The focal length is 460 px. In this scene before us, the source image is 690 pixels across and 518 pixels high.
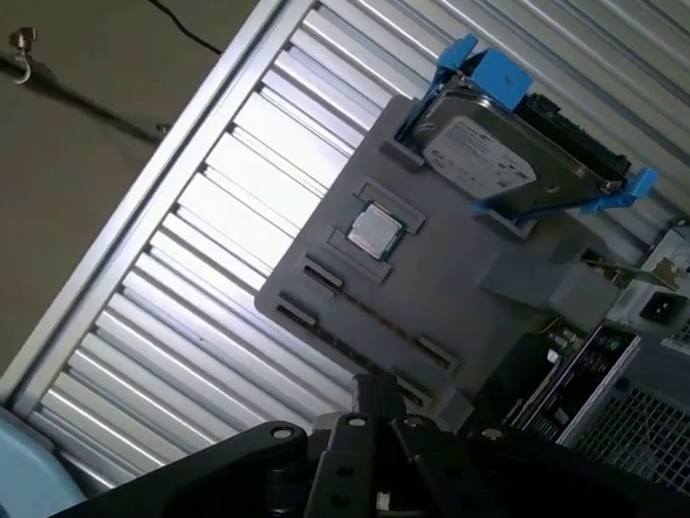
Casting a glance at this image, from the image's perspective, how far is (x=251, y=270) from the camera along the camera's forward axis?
0.375 metres

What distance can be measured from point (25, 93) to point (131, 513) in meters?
1.326

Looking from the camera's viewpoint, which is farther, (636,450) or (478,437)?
(636,450)

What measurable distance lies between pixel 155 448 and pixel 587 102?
0.456 m

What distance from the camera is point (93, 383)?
37.6 cm

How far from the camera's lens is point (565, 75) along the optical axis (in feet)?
1.232

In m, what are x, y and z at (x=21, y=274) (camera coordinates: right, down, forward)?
(-0.792, 0.039, 1.117)

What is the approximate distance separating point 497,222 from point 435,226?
0.161 feet

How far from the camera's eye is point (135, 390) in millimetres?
377

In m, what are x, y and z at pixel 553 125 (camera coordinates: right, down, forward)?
(0.100, -0.064, 0.223)

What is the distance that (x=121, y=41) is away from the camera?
1097 mm

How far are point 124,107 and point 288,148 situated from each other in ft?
3.014

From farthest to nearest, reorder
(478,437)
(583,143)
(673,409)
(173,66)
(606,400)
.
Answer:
(173,66) > (606,400) > (673,409) > (583,143) > (478,437)

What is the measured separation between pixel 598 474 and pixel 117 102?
1.245 m

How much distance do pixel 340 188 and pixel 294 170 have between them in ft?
0.135

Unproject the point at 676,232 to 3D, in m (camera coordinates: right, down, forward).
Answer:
(0.269, -0.021, 0.374)

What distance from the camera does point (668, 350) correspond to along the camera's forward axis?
0.983 ft

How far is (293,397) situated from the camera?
38.2cm

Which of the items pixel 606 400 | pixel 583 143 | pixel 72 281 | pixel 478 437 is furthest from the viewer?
pixel 72 281

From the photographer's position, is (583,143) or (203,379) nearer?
(583,143)

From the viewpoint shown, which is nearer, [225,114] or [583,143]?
[583,143]

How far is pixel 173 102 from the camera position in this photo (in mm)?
1104

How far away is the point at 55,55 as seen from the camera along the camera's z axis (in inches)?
43.14
